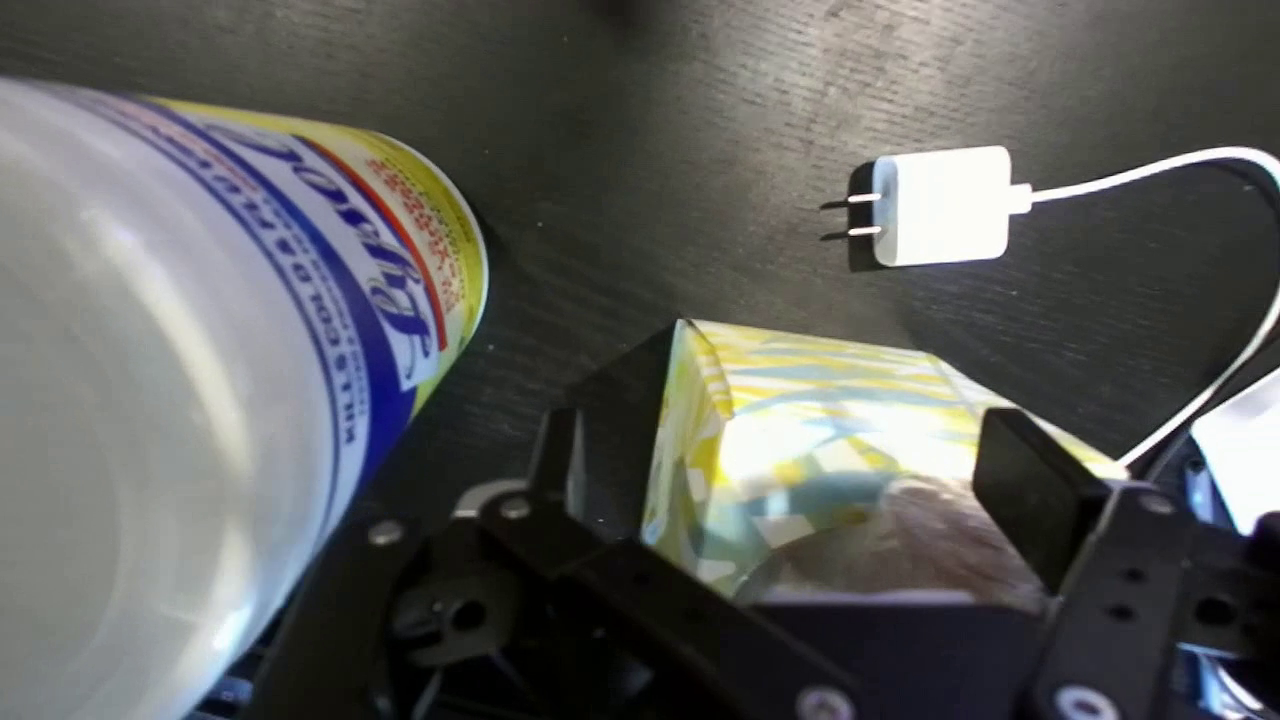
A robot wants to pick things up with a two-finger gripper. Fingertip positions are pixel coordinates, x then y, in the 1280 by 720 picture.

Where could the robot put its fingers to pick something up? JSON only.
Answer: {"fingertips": [[825, 200], [1026, 200]]}

